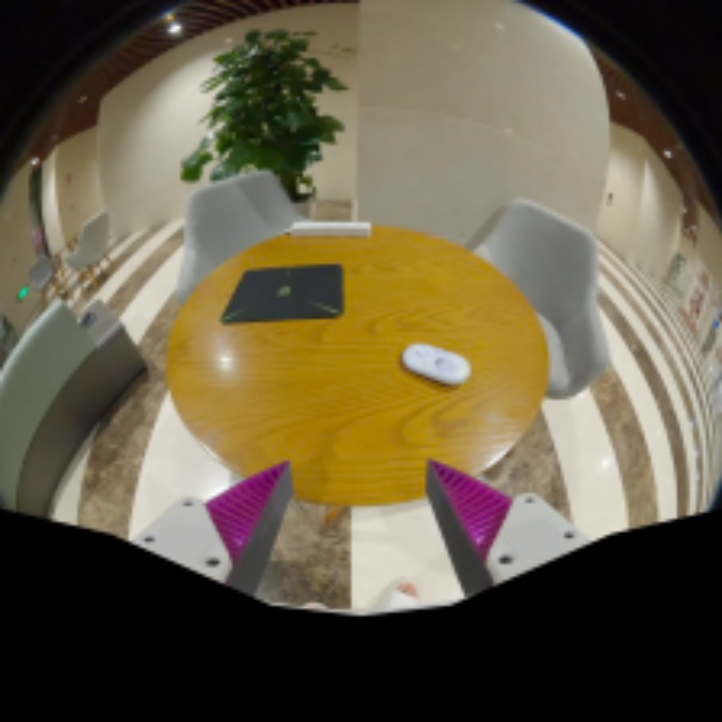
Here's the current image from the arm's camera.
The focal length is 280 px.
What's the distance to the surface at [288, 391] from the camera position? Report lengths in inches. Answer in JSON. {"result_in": 15.9}
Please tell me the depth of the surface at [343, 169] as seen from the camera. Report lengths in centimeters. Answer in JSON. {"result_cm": 332.5}
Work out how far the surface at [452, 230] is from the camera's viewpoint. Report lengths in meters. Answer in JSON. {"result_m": 1.224}
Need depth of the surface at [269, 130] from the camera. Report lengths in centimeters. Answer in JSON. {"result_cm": 114.0}
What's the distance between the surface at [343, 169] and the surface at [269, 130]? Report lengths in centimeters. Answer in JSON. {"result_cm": 259.6}
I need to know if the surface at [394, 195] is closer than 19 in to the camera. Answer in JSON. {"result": false}
